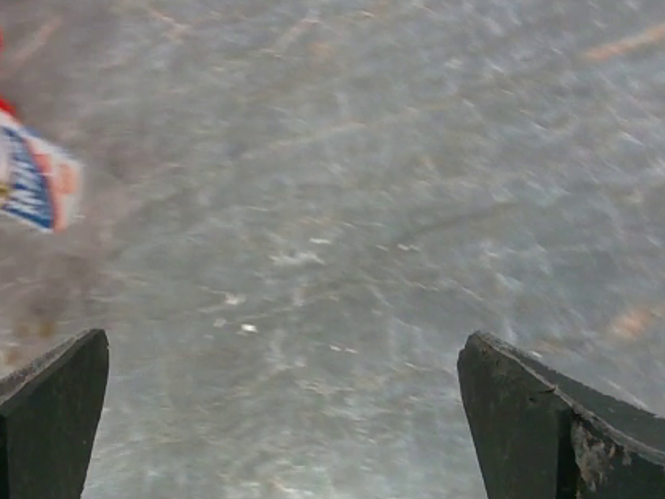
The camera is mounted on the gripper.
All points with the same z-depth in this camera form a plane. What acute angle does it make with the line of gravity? roughly 64 deg
